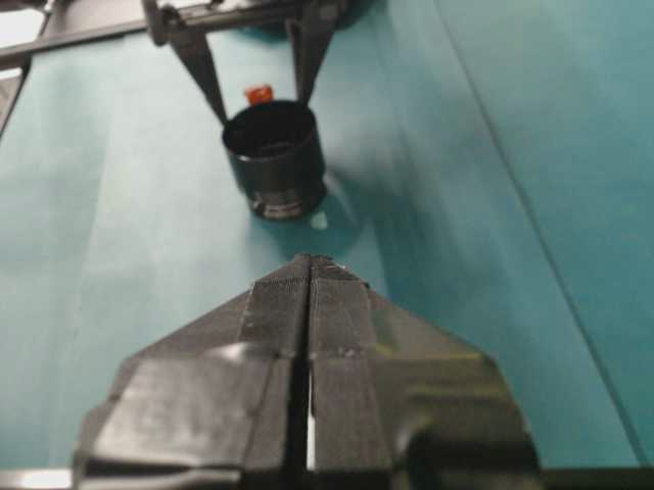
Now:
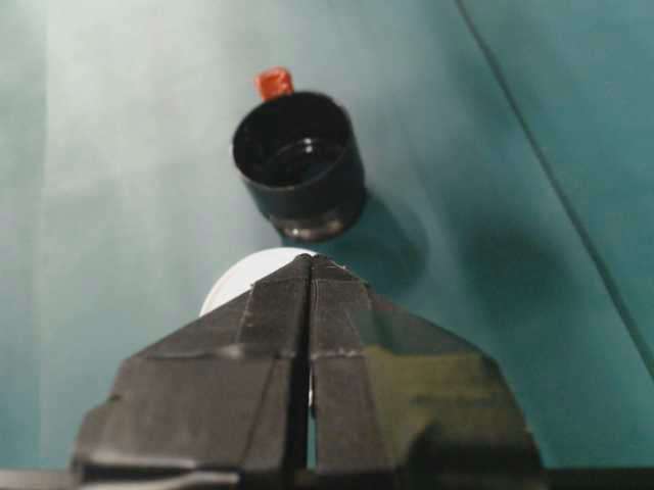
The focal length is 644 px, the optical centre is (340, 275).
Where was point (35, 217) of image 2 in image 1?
[71, 291]
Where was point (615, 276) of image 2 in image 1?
[635, 416]
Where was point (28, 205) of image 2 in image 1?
[66, 279]
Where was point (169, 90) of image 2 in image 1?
[217, 190]
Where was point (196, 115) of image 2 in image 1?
[240, 216]
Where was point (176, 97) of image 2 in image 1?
[223, 197]
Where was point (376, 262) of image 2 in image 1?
hidden
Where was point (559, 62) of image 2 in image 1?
[588, 208]
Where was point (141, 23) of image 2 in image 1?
[199, 128]
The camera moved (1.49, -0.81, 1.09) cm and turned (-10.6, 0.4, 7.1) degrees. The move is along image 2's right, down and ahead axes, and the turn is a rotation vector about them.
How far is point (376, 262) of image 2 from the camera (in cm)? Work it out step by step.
Match in image 1: hidden, so can't triangulate
Depth by eye: about 38.0 cm
